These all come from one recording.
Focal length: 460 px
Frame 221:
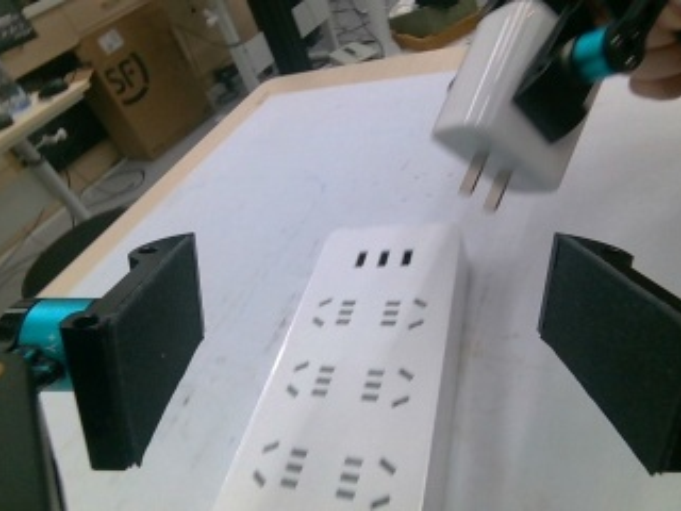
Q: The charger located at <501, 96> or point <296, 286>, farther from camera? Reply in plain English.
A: Comparing how far the charger located at <501, 96> and point <296, 286> are from the camera, the farther is point <296, 286>.
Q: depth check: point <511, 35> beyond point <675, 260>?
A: no
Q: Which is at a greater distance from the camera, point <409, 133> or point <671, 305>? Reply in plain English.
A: From the camera's viewpoint, the farther of point <409, 133> and point <671, 305> is point <409, 133>.
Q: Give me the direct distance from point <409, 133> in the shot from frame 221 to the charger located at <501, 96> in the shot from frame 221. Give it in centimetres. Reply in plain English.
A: The distance of point <409, 133> in the shot from frame 221 from the charger located at <501, 96> in the shot from frame 221 is about 29.2 centimeters.
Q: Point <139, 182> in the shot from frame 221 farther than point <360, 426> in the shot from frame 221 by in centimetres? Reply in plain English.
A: The front-to-back separation from point <360, 426> in the shot from frame 221 back to point <139, 182> in the shot from frame 221 is 212.9 centimeters.
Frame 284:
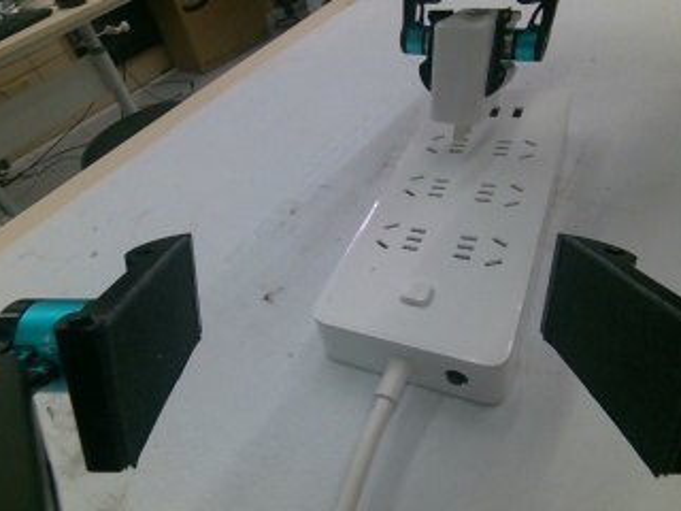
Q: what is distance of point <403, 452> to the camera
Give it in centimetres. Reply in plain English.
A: From the viewpoint of this photo, point <403, 452> is 18.7 centimeters away.
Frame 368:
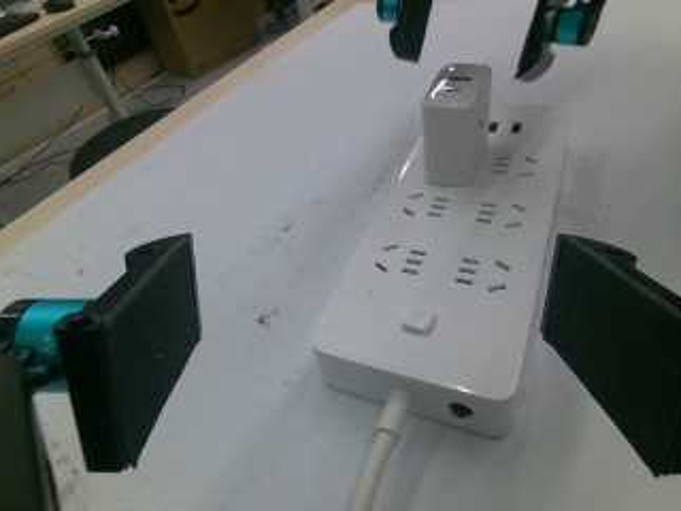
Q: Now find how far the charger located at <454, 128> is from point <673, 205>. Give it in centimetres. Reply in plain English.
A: The segment joining point <673, 205> and the charger located at <454, 128> has a length of 13.5 centimeters.
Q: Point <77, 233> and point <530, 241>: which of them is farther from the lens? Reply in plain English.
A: Between point <77, 233> and point <530, 241>, the greater distance from the camera belongs to point <77, 233>.
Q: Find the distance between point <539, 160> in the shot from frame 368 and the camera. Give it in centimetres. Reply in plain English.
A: The range from the camera to point <539, 160> in the shot from frame 368 is 26.1 centimeters.
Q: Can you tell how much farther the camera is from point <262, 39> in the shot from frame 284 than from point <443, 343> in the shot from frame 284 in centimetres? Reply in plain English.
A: Point <262, 39> in the shot from frame 284 is farther from the camera than point <443, 343> in the shot from frame 284 by 251.0 centimeters.
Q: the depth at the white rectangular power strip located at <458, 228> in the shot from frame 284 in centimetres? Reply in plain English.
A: Measured from the camera, the white rectangular power strip located at <458, 228> in the shot from frame 284 is 23.0 centimeters away.
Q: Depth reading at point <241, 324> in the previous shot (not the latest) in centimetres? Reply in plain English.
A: Point <241, 324> in the previous shot (not the latest) has a depth from the camera of 25.3 centimeters.
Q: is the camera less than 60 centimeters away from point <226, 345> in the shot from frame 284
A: yes
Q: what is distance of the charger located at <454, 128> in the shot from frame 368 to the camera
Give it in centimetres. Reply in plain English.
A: The z-distance from the camera to the charger located at <454, 128> in the shot from frame 368 is 23.3 centimeters.
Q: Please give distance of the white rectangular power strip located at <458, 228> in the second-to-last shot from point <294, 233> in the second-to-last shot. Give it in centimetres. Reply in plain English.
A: The estimated distance from point <294, 233> in the second-to-last shot to the white rectangular power strip located at <458, 228> in the second-to-last shot is 11.2 centimeters.
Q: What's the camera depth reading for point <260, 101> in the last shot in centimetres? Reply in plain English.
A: In camera coordinates, point <260, 101> in the last shot has a depth of 46.5 centimeters.
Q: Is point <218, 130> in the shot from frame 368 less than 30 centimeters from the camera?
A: no
